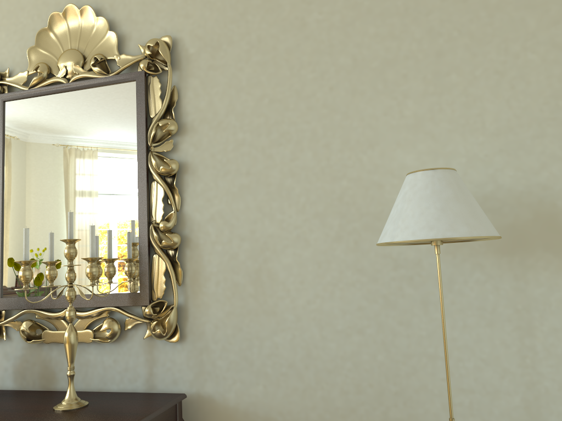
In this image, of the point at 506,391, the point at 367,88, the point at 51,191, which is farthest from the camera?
the point at 51,191

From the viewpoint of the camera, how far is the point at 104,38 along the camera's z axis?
7.55 ft

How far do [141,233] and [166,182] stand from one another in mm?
248

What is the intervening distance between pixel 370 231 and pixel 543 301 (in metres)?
0.66

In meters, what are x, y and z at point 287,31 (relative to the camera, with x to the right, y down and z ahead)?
(0.03, -0.77, 2.09)

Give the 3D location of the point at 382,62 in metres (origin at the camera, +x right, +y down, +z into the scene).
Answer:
(0.41, -0.60, 1.97)

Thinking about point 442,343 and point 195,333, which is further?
point 195,333

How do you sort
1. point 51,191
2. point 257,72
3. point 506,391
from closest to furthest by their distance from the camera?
point 506,391 → point 257,72 → point 51,191

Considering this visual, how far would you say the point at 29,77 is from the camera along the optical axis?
2421 millimetres

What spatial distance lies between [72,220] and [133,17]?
102 centimetres

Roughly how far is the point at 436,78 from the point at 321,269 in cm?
88

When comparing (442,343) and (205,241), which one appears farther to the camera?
(205,241)

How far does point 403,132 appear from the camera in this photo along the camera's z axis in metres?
1.93

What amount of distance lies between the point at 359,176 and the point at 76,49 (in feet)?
4.87

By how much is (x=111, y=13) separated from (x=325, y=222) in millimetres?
1450

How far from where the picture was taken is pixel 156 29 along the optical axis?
226 centimetres

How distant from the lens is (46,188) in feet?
7.46

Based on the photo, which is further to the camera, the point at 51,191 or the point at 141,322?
the point at 51,191

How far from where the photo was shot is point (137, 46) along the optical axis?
228cm

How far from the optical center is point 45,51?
2.39 metres

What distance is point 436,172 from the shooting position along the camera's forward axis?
1.50 meters

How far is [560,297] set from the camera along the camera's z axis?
173 centimetres

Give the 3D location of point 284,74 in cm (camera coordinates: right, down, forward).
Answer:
(2, -58, 208)
